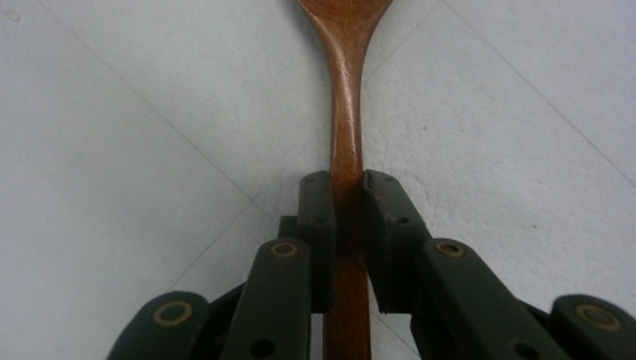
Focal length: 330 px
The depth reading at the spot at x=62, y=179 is 0.11 metres.
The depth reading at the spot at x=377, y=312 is 0.11 metres.
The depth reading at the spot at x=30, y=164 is 0.11 metres.
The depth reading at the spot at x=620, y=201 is 0.11 metres.
